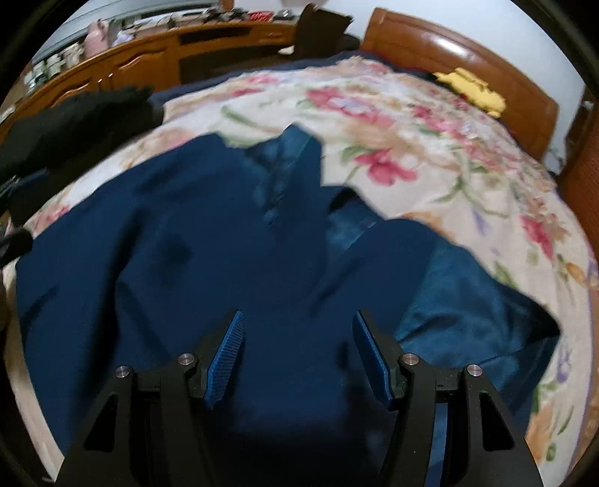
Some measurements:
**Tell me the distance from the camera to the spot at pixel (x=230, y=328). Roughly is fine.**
10 centimetres.

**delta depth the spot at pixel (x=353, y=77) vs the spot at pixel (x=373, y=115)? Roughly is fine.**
31 centimetres.

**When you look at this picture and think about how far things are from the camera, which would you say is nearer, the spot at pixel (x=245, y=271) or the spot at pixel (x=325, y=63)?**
The spot at pixel (x=245, y=271).

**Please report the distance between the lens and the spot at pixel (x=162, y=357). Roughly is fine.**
13 centimetres.

